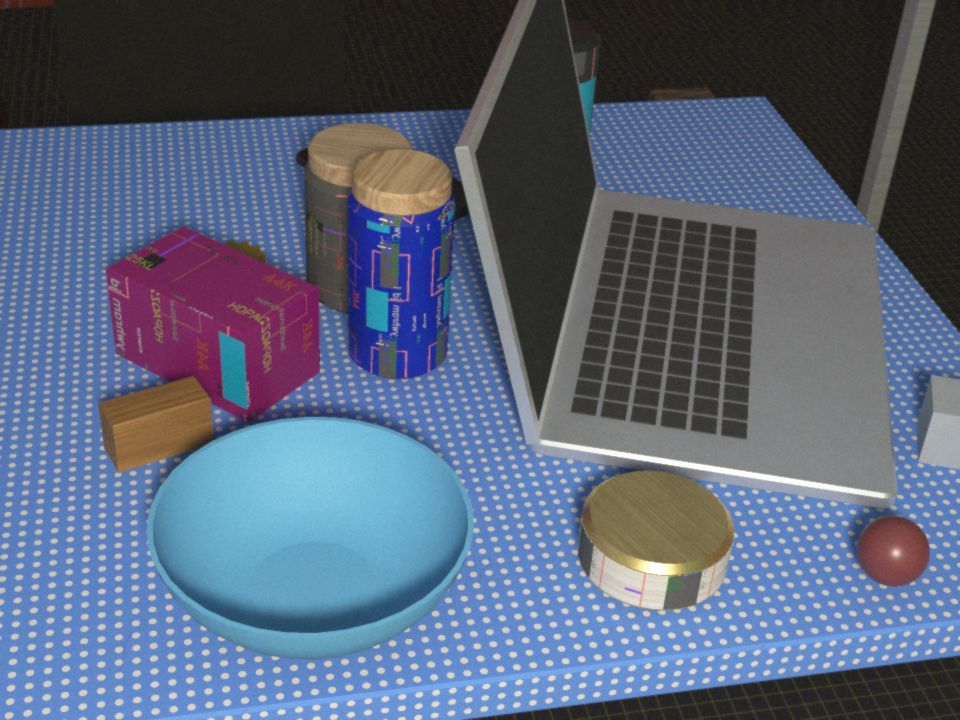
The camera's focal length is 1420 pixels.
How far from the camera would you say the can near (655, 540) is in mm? 774
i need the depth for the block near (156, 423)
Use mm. 841
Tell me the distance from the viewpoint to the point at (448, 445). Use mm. 885
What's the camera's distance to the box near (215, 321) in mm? 862
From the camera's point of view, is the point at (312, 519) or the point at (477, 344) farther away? point at (477, 344)
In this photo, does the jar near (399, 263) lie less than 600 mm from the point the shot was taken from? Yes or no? No.
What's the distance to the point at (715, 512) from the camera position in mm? 795
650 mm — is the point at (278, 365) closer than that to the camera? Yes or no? No.
